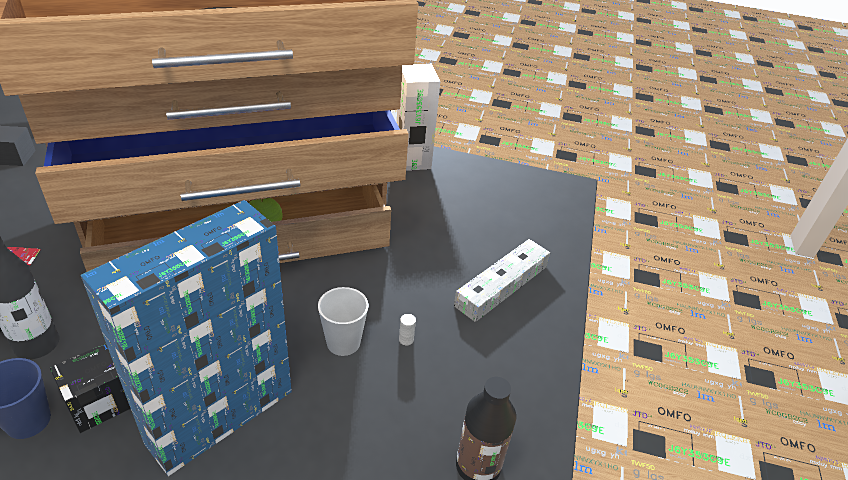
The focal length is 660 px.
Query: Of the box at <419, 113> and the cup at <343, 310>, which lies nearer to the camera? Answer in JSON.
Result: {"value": "cup"}
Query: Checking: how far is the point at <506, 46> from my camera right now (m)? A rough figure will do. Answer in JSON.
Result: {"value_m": 4.0}
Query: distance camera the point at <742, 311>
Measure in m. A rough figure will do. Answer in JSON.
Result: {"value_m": 2.4}
